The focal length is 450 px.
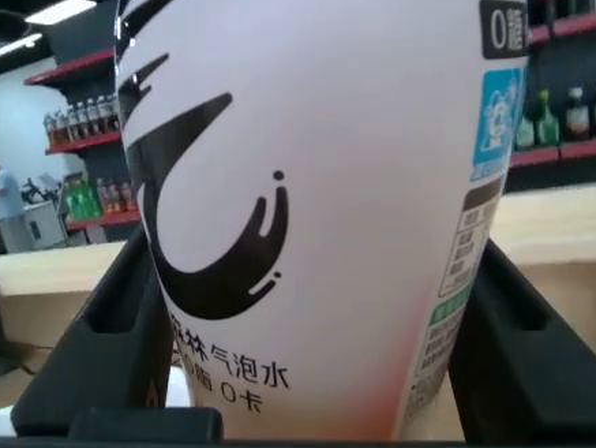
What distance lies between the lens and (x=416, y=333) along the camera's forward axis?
0.075 metres

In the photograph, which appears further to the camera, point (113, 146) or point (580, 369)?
point (113, 146)

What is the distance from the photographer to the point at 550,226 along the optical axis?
1.250 ft

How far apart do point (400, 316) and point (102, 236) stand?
2.438m

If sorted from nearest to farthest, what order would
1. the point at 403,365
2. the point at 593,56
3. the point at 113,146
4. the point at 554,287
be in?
1. the point at 403,365
2. the point at 554,287
3. the point at 593,56
4. the point at 113,146

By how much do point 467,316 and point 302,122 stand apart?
60mm

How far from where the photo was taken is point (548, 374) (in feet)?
0.242

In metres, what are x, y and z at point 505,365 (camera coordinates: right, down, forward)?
(0.034, 0.024, 0.077)

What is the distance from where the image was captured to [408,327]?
0.239 ft

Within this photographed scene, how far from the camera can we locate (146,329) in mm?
81

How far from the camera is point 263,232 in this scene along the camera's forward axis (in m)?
0.062

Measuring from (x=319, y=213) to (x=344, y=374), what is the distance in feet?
0.098

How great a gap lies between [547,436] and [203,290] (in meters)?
0.055

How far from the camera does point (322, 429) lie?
0.263 ft

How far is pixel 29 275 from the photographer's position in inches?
22.87

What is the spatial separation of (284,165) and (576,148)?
1850 millimetres

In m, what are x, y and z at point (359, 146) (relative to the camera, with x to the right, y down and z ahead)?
(0.008, -0.010, 0.056)

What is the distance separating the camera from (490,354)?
83mm

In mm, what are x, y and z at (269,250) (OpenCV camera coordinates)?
(-4, 4, 63)

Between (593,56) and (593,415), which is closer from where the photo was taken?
(593,415)

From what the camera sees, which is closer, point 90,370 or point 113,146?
point 90,370

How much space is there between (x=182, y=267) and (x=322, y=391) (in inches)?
1.23

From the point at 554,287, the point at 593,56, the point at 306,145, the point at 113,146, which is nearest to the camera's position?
the point at 306,145
